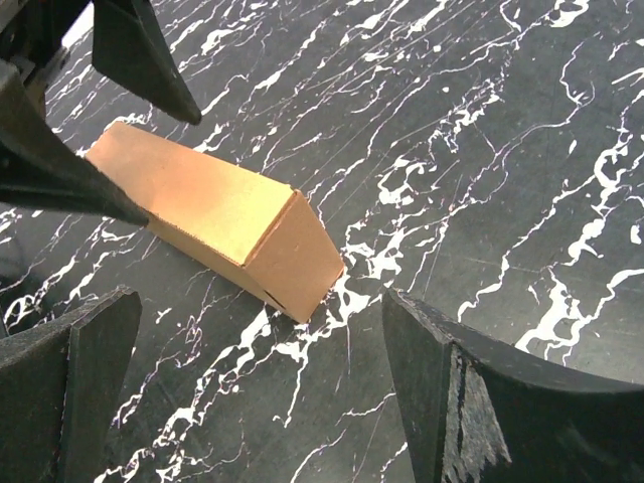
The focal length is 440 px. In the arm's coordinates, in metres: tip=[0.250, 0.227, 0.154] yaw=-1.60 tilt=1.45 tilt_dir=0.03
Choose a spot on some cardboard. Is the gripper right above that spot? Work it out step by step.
Cardboard: pixel (233, 216)
Going straight down, the gripper lands at: (357, 391)
Gap right in the picture ≈ -0.036 m
Gap up in the picture ≈ 0.074 m
Picture right, in the arm's axes = (cos(yaw), sin(yaw)) = (cos(-1.60), sin(-1.60)) = (-0.029, -1.000)
Picture up, in the arm's axes = (-sin(yaw), cos(yaw)) = (1.000, -0.029)
Move = gap right × picture right + gap up × picture up = -0.036 × (-0.029, -1.000) + 0.074 × (1.000, -0.029) = (0.075, 0.034) m
Goal = tip + move = (0.250, 0.227) + (0.075, 0.034) = (0.325, 0.261) m
Distance to move = √(0.075² + 0.034²) = 0.082 m
Lined up (within 0.02 m)? 0.082 ≥ 0.02, so no
